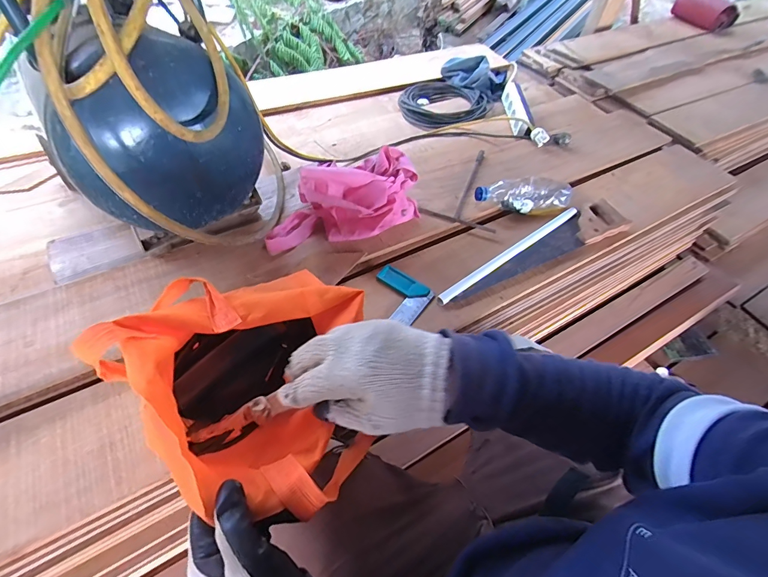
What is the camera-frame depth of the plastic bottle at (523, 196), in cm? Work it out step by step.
Edges: (474, 196), (572, 196)
Real span across the view ≈ 22.4 cm
Span in pixels = 572 − 474 = 98 px
Focal length ≈ 380 px
Distance = focal length × real span ÷ span in pixels = 380 × 22.4 ÷ 98 = 86.9 cm
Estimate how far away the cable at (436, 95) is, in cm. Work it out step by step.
Edges: (401, 114), (484, 95)
Real span across the view ≈ 27.5 cm
Span in pixels = √((484 − 401)² + (114 − 95)²) = 85 px
Distance = focal length × real span ÷ span in pixels = 380 × 27.5 ÷ 85 = 122.9 cm
